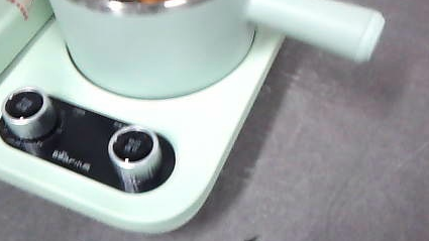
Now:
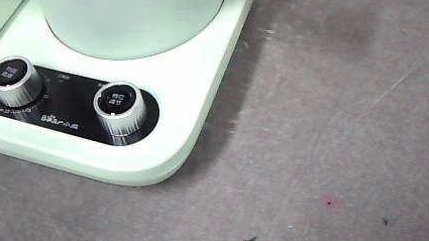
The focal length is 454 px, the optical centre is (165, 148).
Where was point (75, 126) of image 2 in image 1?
[87, 166]
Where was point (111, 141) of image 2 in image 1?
[123, 187]
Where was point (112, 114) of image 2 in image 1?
[126, 160]
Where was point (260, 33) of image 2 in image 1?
[285, 78]
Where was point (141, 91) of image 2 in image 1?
[159, 138]
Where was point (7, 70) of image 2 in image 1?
[22, 101]
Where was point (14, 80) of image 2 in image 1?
[28, 113]
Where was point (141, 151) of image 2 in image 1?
[153, 201]
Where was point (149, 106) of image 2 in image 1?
[166, 154]
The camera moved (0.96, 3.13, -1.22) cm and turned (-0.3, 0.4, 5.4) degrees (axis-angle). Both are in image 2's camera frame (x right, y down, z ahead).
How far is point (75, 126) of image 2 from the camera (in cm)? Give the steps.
Match in image 1: (87, 166)
Lens distortion: small
Corrected for the turn = (87, 166) rotated by (0.3, -0.4, -5.4) degrees = (86, 171)
Disparity in y = 171 - 126 = 45 px
Pixels from centre = 171 - 148 = 23 px
Depth = (focal length * move down - pixels from centre * move ahead) / disparity = (454 * 3.13 - 23 * (-1.22)) / 45 = (1421.02 - (-28.06)) / 45 = 1449.08 / 45 = 32.2 cm
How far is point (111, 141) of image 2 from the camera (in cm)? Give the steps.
Match in image 1: (123, 187)
Lens distortion: small
Corrected for the turn = (123, 187) rotated by (0.3, -0.4, -5.4) degrees = (124, 189)
Disparity in y = 189 - 141 = 48 px
Pixels from centre = 189 - 148 = 41 px
Depth = (focal length * move down - pixels from centre * move ahead) / disparity = (454 * 3.13 - 41 * (-1.22)) / 48 = (1421.02 - (-50.02)) / 48 = 1471.04 / 48 = 30.6 cm
